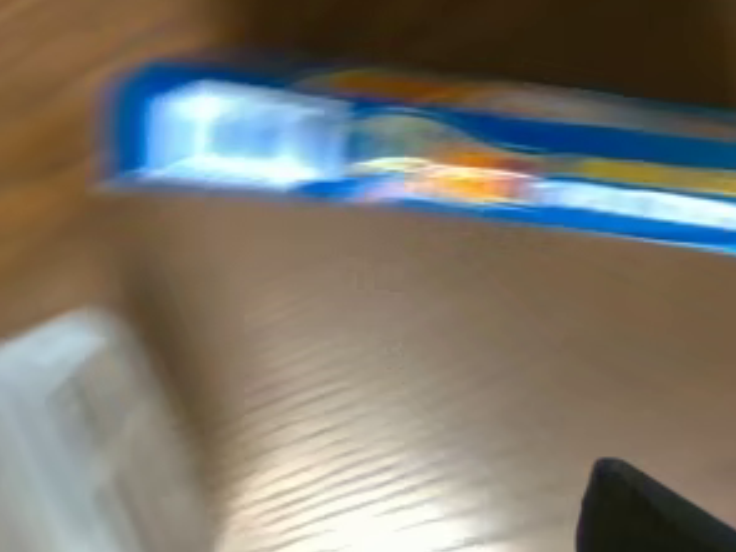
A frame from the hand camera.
more distant of the surface at 595,36 / the blue box at 542,176	the surface at 595,36
the surface at 205,420 camera distance	29.4cm
the surface at 205,420 distance from the blue box at 542,176	17.3cm
the surface at 8,113 observed depth	27.6cm
camera-to-surface at 475,400 distance	28.7cm
distance the surface at 595,36 to the surface at 188,328	16.6cm
the surface at 188,328 observed depth	28.7cm
